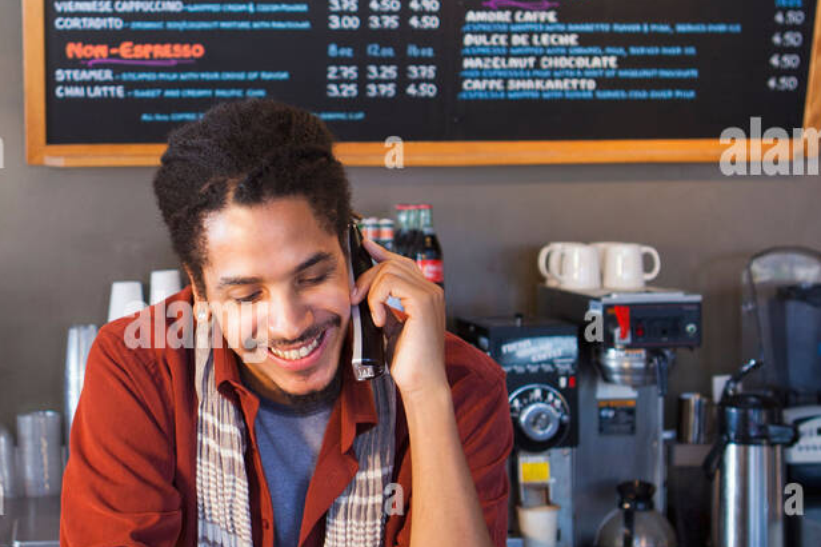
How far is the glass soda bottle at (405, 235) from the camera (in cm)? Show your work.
Opposite edges: (409, 204), (405, 257)
True size: about 11.3 cm
Size in the image = sqrt((409 - 405)^2 + (257 - 204)^2) = 53 px
Focal length: about 1470 px
Depth = focal length * true size / size in the image = 1470 * 11.3 / 53 = 313.4 cm
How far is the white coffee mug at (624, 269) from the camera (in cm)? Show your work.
Opposite edges: (599, 266), (661, 266)
True size: about 13.3 cm
Size in the image = 661 - 599 = 62 px
Depth = focal length * true size / size in the image = 1470 * 13.3 / 62 = 315.3 cm
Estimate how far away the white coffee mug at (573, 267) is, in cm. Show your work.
Opposite edges: (537, 267), (601, 267)
True size: about 13.8 cm
Size in the image = 601 - 537 = 64 px
Depth = focal length * true size / size in the image = 1470 * 13.8 / 64 = 317.0 cm
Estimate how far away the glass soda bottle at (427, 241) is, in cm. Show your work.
Opposite edges: (425, 204), (430, 282)
True size: about 16.4 cm
Size in the image = sqrt((430 - 425)^2 + (282 - 204)^2) = 78 px
Depth = focal length * true size / size in the image = 1470 * 16.4 / 78 = 309.1 cm
